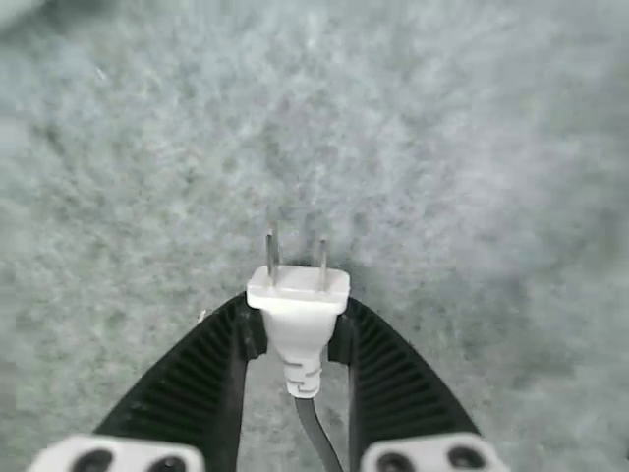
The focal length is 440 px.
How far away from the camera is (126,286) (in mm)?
128

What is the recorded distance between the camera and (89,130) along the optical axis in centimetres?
10.7

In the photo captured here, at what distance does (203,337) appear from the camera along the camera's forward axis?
0.103m

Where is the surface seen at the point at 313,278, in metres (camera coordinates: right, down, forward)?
(-0.003, 0.011, 0.113)

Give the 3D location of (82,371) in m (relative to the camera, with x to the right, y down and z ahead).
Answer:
(-0.077, 0.043, 0.141)

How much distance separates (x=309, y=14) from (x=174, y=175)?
50mm

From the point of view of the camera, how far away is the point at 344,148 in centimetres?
10.8

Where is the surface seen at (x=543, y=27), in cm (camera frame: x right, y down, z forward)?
(4.6, -4.4, 9.3)

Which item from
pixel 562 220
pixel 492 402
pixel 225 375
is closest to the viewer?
pixel 225 375

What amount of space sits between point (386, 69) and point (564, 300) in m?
0.083

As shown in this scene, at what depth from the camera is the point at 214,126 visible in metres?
0.106

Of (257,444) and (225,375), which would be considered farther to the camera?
(257,444)

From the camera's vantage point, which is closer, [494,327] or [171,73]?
[171,73]

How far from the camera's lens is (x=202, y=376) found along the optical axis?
9.2 cm

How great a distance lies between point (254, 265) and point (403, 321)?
47 mm

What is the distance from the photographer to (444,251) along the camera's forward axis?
0.121m

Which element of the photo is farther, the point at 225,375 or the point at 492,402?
the point at 492,402

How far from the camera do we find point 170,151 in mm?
110

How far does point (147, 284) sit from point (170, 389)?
1.89 inches

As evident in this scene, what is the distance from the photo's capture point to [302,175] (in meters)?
0.111

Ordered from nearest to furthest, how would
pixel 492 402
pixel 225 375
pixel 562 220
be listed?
pixel 225 375, pixel 562 220, pixel 492 402

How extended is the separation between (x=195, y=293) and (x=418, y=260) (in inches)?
2.55
